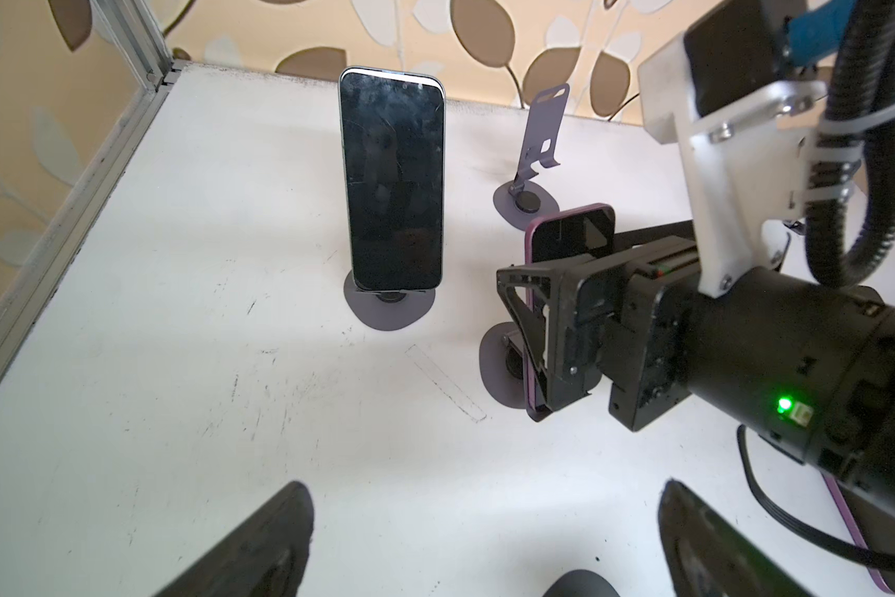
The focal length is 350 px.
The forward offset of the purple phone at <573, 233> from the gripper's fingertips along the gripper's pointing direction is sixteen centimetres.
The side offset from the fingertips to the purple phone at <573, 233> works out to six centimetres right.
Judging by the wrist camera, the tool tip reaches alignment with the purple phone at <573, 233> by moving up.
